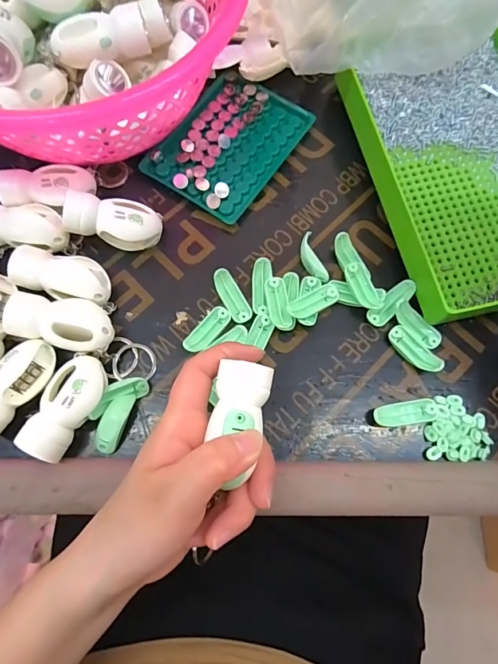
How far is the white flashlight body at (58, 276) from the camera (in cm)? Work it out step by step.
Endpoints: (6, 265), (111, 286)
Actual size ≈ 7.6 cm
Size in the image = √((111 − 6)² + (286 − 265)²) = 107 px
Focal length ≈ 400 px
Depth = focal length × actual size ÷ size in the image = 400 × 7.6 ÷ 107 = 28.4 cm
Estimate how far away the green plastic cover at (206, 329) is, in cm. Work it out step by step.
Endpoints: (226, 309), (187, 351)
Actual size ≈ 4.1 cm
Size in the image = √((226 − 187)² + (351 − 309)²) = 57 px
Depth = focal length × actual size ÷ size in the image = 400 × 4.1 ÷ 57 = 28.8 cm
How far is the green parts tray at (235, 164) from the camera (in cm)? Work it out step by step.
Endpoints: (268, 89), (183, 197)
Actual size ≈ 11.5 cm
Size in the image = √((268 − 183)² + (197 − 89)²) = 137 px
Depth = focal length × actual size ÷ size in the image = 400 × 11.5 ÷ 137 = 33.6 cm
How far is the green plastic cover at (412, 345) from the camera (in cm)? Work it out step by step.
Endpoints: (389, 330), (441, 370)
Actual size ≈ 4.6 cm
Size in the image = √((441 − 389)² + (370 − 330)²) = 66 px
Depth = focal length × actual size ÷ size in the image = 400 × 4.6 ÷ 66 = 27.9 cm
